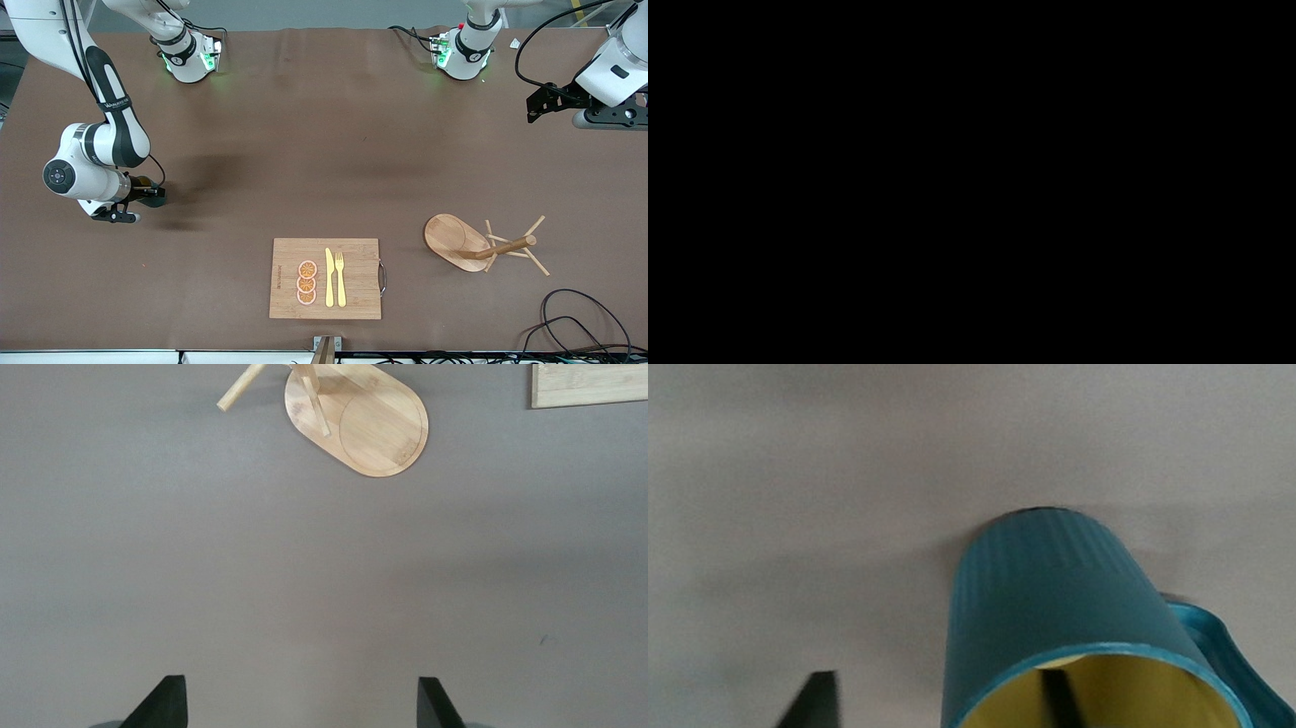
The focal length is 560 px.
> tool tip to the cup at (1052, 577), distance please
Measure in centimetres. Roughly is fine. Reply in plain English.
I'd put it at 5cm.
